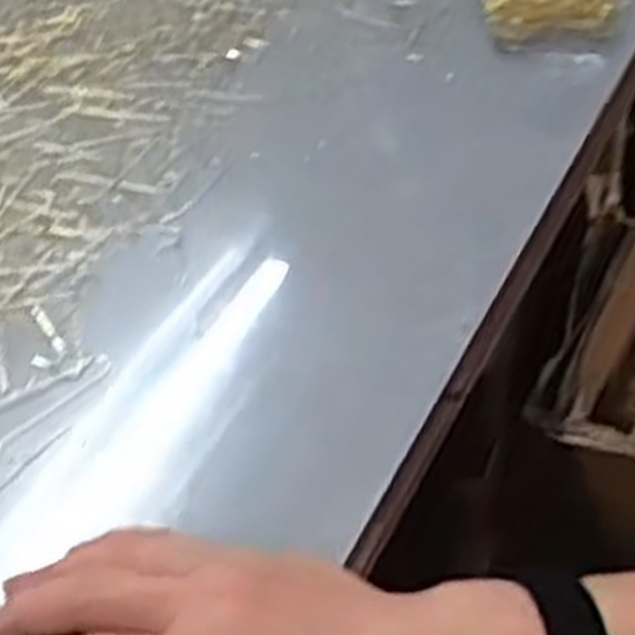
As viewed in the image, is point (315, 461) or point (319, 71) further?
point (319, 71)

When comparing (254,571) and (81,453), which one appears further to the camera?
(81,453)

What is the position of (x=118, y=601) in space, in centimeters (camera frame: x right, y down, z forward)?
(-6.6, 9.3, 41.2)

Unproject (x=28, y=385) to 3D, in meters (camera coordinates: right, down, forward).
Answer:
(-0.125, 0.029, 0.533)

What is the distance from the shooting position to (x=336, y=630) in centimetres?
41.0

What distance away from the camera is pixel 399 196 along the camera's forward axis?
625 millimetres

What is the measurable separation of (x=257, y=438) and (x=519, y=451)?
0.157m

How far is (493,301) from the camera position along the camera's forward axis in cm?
56.9

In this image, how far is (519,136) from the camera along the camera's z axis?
2.212 ft

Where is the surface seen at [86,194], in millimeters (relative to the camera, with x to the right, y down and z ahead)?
(-117, -62, 620)

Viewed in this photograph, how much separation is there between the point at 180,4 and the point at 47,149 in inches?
6.17

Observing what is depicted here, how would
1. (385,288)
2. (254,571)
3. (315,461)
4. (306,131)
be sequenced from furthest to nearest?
(306,131), (385,288), (315,461), (254,571)

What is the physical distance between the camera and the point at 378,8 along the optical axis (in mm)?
745

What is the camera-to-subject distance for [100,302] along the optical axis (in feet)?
1.868

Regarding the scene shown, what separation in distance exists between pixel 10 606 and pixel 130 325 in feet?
0.528

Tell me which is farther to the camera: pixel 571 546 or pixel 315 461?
pixel 571 546

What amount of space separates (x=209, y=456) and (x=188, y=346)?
0.069m

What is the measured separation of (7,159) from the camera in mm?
637

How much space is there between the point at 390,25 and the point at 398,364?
0.268m

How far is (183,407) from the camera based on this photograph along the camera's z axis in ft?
1.743

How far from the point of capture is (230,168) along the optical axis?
633 mm

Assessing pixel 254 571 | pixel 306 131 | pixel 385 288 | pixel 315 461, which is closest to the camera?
pixel 254 571

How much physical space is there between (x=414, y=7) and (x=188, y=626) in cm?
45.2
